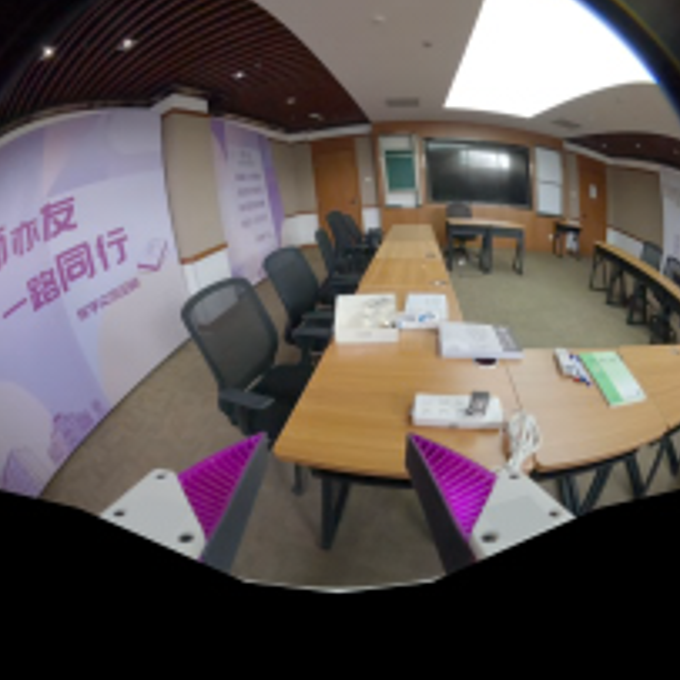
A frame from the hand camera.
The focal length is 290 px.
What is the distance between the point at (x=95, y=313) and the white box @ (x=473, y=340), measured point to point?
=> 2.4 meters
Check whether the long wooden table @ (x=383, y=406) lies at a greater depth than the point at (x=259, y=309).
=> no
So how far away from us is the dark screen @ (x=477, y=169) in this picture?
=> 4.5 meters
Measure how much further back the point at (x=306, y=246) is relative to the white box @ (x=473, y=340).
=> 4.9 meters
